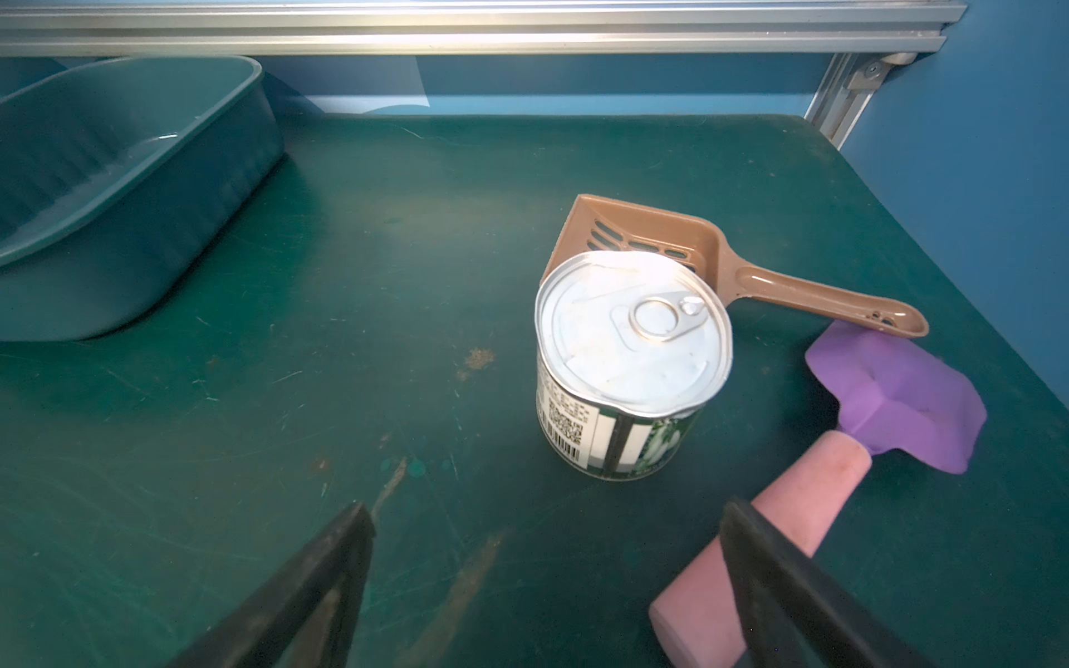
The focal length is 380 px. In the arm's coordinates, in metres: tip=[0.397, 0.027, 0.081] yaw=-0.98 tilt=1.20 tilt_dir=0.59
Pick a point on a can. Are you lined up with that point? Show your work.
Can: pixel (632, 325)
Where the gripper would land, going straight down: (534, 586)
Error right in the picture ≈ 0.040 m
Error up in the picture ≈ 0.073 m
Picture right, in the arm's axes = (cos(yaw), sin(yaw)) = (cos(-0.98), sin(-0.98)) = (0.557, -0.830)
Picture up, in the arm's axes = (-sin(yaw), cos(yaw)) = (0.830, 0.557)
Move = error right * picture right + error up * picture up = 0.040 * (0.557, -0.830) + 0.073 * (0.830, 0.557) = (0.083, 0.007) m
Target = tip + move = (0.397, 0.027) + (0.083, 0.007) = (0.480, 0.034) m
Length of the move = sqrt(0.083^2 + 0.007^2) = 0.083 m
Lined up (within 0.02 m)? 0.083 >= 0.02, so no
